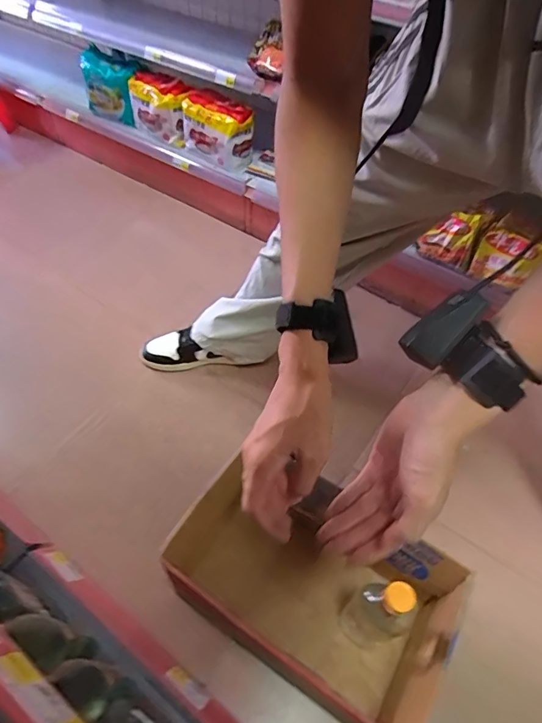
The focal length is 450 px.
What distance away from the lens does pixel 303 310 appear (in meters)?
0.375

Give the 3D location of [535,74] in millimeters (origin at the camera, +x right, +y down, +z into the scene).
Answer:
(265, -287, 449)

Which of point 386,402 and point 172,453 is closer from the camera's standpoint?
point 172,453

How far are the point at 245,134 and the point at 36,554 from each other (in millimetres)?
1048

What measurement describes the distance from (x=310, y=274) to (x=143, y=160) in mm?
1107

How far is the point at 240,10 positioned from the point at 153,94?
31.9 centimetres

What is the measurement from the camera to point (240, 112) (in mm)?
1123

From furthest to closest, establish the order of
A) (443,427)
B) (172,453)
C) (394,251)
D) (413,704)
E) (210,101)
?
1. (210,101)
2. (172,453)
3. (394,251)
4. (413,704)
5. (443,427)

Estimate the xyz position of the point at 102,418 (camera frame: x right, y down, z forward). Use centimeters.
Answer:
(-35.0, 11.8, 92.9)

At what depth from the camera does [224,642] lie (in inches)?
29.93

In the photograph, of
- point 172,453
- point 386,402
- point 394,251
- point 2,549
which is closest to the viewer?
point 2,549

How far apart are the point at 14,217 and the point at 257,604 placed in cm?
151.1

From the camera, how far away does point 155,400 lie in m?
0.967

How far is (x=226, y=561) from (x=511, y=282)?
2.548ft

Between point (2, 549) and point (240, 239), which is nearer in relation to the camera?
point (2, 549)

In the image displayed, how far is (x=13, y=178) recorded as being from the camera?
1.579 meters

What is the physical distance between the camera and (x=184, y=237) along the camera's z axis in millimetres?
1385

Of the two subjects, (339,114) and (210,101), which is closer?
(339,114)

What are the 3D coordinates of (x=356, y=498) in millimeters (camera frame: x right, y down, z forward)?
(82, 132, 430)

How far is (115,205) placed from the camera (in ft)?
4.718

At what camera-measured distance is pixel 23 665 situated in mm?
304

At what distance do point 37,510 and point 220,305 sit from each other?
1.669ft

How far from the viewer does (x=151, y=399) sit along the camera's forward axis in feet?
3.174
